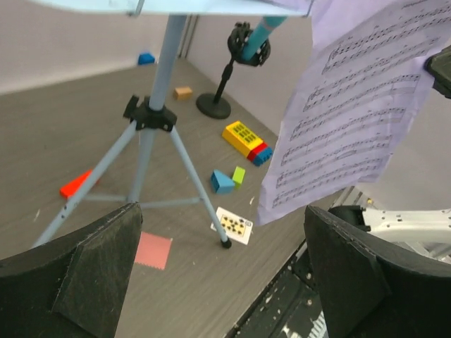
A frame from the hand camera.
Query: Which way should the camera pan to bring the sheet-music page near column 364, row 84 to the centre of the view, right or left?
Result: Right.
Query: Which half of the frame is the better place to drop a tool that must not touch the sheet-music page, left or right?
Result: Left.
